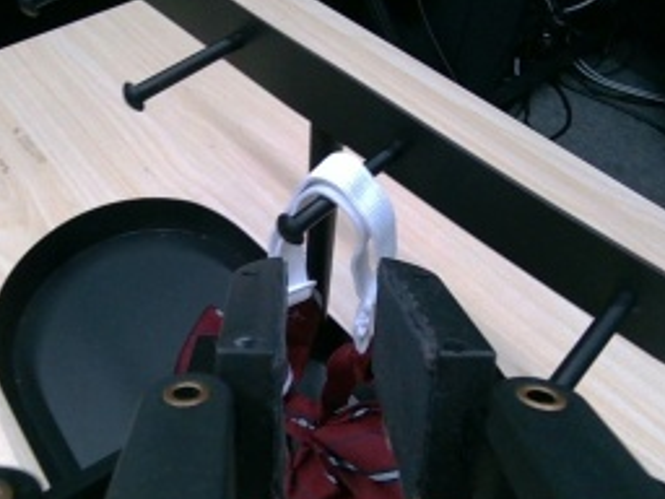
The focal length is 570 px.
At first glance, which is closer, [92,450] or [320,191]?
[320,191]

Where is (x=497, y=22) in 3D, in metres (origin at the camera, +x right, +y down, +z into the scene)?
(0.369, -0.515, 1.332)

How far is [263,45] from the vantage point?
0.17 metres

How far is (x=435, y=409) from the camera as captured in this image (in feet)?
0.24

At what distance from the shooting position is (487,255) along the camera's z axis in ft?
1.23

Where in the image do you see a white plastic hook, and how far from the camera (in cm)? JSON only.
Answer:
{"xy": [359, 224], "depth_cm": 13.7}

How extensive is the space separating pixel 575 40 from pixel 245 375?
1748mm

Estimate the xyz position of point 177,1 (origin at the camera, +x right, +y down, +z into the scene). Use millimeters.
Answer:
(-54, -86, 193)

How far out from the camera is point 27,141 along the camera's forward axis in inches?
16.31

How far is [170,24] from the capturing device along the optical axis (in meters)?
0.53

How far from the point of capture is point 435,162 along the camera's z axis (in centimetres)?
15.0

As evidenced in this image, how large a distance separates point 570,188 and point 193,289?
275 mm

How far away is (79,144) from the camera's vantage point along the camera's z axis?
1.362 ft

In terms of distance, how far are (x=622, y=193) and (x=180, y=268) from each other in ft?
1.02

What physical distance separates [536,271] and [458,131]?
1.063 ft

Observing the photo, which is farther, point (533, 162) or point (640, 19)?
point (640, 19)

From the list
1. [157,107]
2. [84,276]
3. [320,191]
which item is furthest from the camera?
[157,107]

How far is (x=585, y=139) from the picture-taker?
1.54 meters
